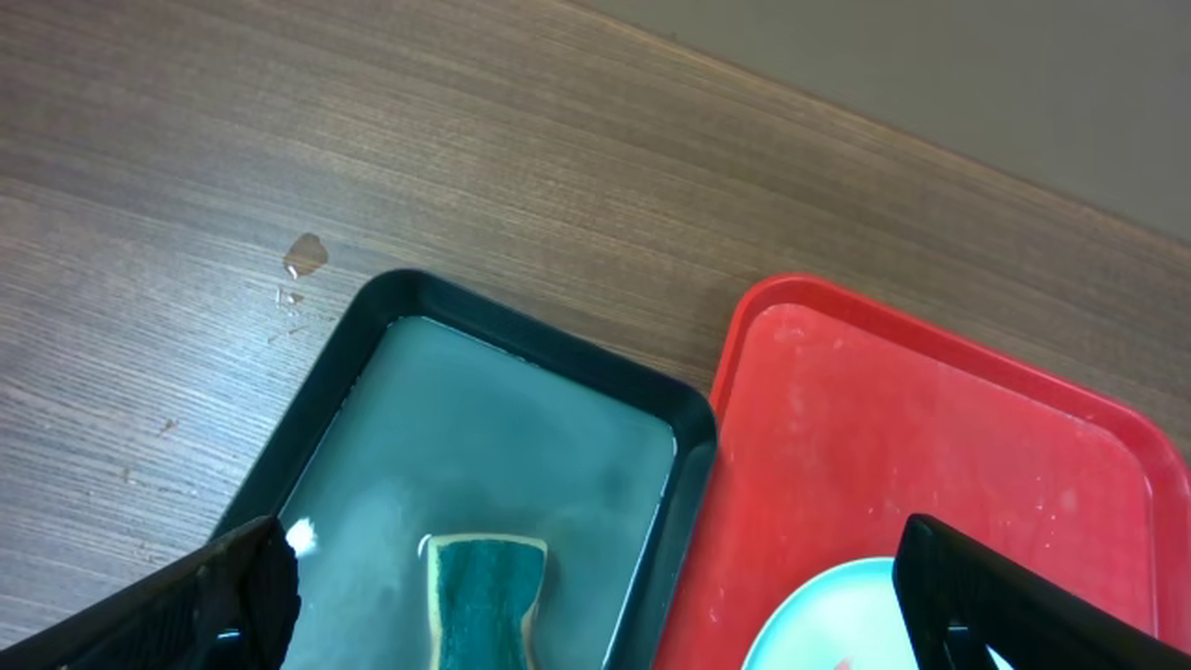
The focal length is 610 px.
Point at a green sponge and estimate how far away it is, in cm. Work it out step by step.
Pixel: (486, 566)
Edges: (428, 602), (536, 602)
Size in pixels = 536 - 428 = 108 px
Physical size ≈ 4.7 cm
Depth = focal length · physical size / size in pixels = 610 · 4.7 / 108 = 26.5 cm
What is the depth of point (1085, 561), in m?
0.35
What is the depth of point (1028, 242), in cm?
43.1
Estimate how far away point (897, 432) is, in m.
0.35
